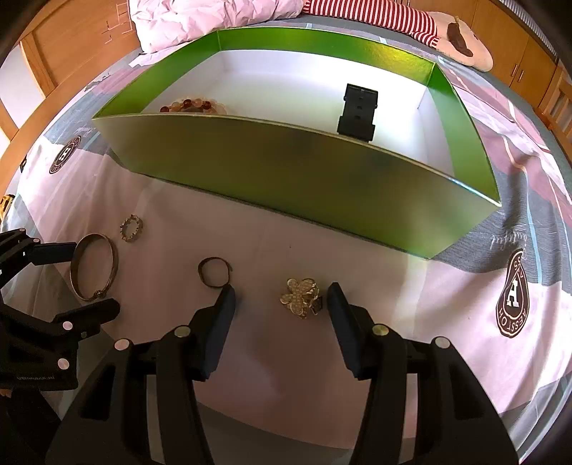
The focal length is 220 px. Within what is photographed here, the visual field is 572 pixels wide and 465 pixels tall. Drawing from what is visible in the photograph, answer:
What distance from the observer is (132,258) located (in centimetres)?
13.4

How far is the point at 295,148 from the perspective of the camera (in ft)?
0.295

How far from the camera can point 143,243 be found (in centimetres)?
13.9

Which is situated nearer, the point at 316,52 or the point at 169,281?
the point at 169,281

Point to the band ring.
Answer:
(214, 271)

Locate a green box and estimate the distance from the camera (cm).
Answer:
[286,167], 10.3 cm

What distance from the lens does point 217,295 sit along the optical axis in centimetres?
12.4

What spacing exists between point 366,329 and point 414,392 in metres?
0.078

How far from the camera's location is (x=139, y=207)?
0.152 meters

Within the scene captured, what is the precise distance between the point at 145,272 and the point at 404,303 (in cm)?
17.2

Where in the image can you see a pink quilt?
(214, 18)

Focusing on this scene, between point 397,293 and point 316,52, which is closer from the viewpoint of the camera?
point 397,293

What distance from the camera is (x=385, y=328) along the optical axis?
73mm

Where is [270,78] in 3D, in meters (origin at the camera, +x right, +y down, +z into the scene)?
(-0.016, -0.197, 0.230)

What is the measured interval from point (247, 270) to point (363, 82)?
9.55 inches

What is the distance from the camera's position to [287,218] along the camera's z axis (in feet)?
0.472

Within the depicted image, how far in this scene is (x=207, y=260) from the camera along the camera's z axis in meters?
0.133

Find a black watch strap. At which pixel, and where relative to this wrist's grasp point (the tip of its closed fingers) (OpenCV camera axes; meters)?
(357, 112), offset (0.042, -0.106, -0.022)

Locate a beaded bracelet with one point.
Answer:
(188, 104)

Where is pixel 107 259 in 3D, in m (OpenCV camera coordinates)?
(-0.139, 0.021, 0.134)

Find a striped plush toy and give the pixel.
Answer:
[375,15]

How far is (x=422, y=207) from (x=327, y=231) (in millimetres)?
63
